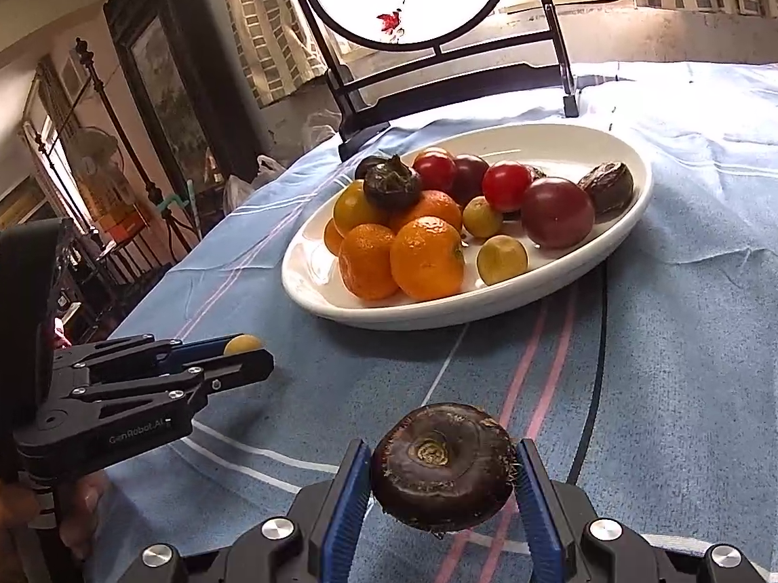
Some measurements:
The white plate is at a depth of 30.0 cm.
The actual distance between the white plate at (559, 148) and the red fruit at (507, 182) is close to 11.2 cm.
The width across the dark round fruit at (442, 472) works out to 4.1 cm.
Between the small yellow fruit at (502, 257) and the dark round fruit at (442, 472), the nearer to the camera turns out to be the dark round fruit.
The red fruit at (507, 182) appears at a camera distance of 22.7 cm.
